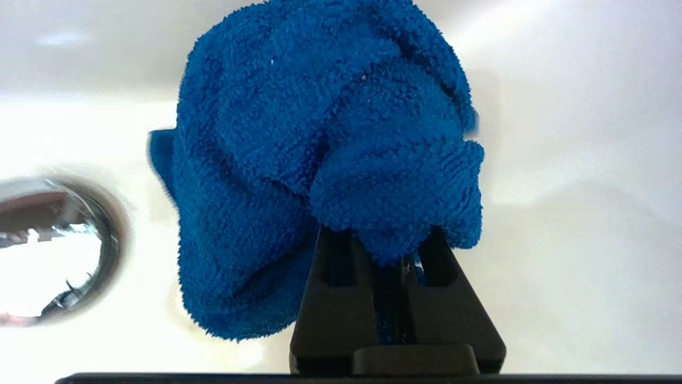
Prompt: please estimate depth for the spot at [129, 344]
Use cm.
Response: 18.9 cm

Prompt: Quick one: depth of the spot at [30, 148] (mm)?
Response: 190 mm

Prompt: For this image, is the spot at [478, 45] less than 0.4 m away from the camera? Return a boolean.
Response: True

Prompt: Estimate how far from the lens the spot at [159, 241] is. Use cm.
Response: 19.3 cm

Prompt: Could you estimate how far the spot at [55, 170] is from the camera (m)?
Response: 0.190 m

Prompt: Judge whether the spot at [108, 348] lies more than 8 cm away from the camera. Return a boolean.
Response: True

